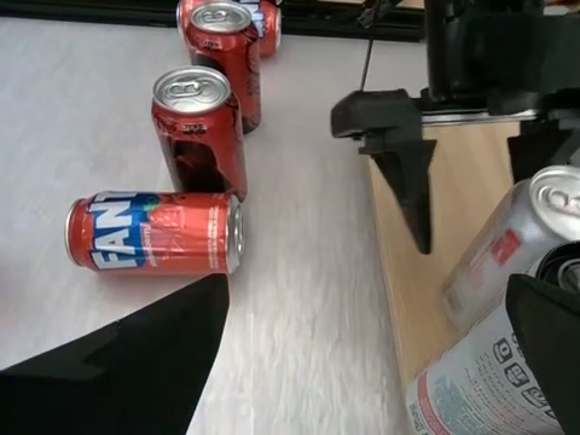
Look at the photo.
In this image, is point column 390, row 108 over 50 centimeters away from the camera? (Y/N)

N.

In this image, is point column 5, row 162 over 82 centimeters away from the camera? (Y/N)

N.

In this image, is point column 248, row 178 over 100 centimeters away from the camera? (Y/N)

N.

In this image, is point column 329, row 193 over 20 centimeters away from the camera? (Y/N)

Y.

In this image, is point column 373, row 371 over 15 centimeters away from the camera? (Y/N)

Y.

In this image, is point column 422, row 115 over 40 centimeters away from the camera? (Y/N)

N.

